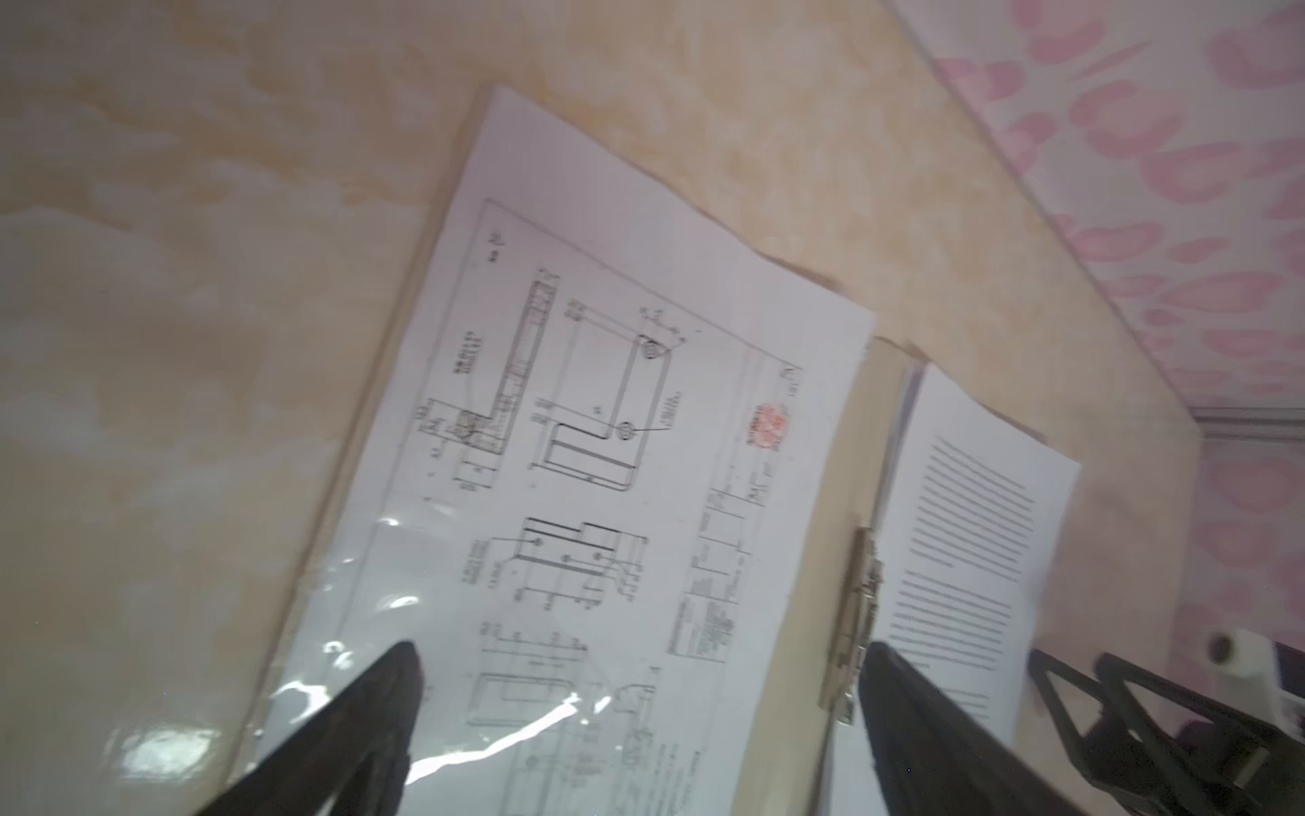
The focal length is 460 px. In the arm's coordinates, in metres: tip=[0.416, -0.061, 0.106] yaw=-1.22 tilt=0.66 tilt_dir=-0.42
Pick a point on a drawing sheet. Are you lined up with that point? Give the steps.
Drawing sheet: at (582, 494)
Spot straight below the gripper: (515, 543)
Gap right in the image ~ 0.028 m
Gap up in the image ~ 0.015 m
Image right, in the arm's axes = (cos(yaw), sin(yaw)) = (cos(-1.22), sin(-1.22)) = (0.344, -0.939)
Image up, in the arm's axes = (-sin(yaw), cos(yaw)) = (0.939, 0.344)
Move = gap right * image right + gap up * image up = 0.028 * (0.344, -0.939) + 0.015 * (0.939, 0.344) = (0.024, -0.021) m
Goal = tip + move = (0.416, -0.061) + (0.024, -0.021) = (0.440, -0.082) m
Length of the move = sqrt(0.024**2 + (-0.021)**2) = 0.032 m
Lined up (within 0.02 m)? 0.032 >= 0.02, so no
